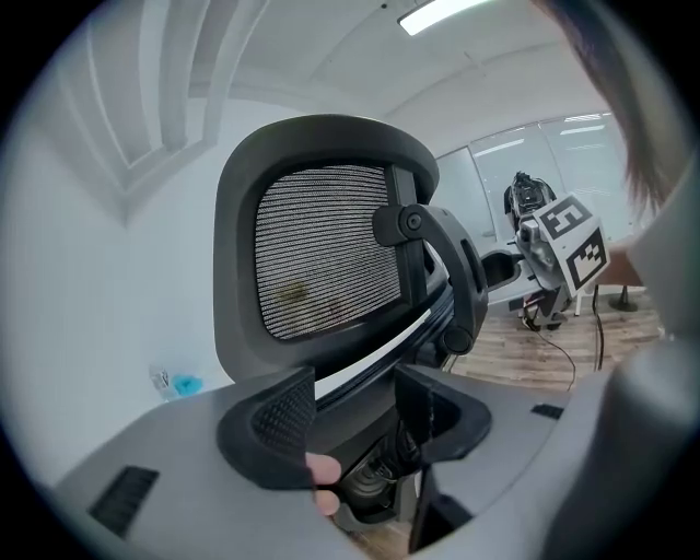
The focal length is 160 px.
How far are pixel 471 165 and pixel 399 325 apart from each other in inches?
110.17

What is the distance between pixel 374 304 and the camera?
0.106 metres

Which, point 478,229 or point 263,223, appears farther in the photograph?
point 478,229

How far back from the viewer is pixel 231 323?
0.082 metres

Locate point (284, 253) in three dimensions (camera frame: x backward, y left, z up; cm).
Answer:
(-9.2, 3.9, 1.7)

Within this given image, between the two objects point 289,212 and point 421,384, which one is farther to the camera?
point 289,212

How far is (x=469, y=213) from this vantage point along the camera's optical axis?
1982mm

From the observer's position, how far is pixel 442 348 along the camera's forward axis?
0.331ft

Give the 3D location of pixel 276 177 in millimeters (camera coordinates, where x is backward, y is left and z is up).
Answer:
(-83, 44, 61)

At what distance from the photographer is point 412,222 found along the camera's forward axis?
100 mm

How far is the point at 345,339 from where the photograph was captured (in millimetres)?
97

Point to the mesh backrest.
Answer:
(322, 251)

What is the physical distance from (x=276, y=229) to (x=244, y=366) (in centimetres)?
8.6

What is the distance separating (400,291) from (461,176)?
277.4 centimetres

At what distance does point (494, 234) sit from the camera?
181.4 centimetres

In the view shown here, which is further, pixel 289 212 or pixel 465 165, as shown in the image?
pixel 465 165

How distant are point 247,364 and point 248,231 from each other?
7.9cm

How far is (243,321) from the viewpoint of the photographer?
8.1 cm
